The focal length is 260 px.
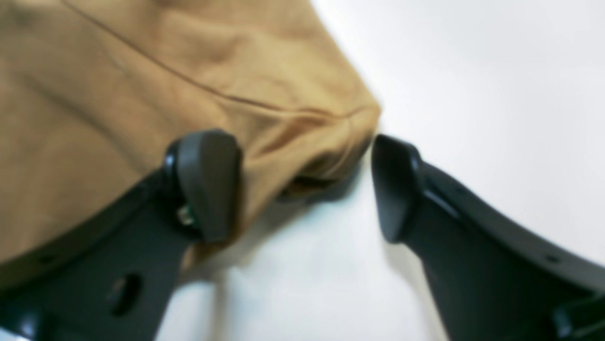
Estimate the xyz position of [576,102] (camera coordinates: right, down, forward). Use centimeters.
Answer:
(13.6, -3.4, 12.7)

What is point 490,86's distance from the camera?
0.126 metres

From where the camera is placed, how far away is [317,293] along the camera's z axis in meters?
0.115

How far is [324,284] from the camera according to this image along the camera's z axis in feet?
0.381

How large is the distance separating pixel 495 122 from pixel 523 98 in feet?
0.065

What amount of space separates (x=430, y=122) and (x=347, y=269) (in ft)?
0.261

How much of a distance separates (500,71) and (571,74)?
37mm

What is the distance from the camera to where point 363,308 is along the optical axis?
115mm

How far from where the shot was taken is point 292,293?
115mm

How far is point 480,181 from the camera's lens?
122mm

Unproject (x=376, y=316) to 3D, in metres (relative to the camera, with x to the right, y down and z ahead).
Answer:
(0.032, 0.064, 0.114)

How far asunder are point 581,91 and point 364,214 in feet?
0.415

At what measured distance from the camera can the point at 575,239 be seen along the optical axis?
4.74 inches

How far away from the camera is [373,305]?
115mm

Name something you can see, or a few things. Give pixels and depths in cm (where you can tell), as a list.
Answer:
- t-shirt (118, 95)
- bare table (472, 71): 12.7 cm
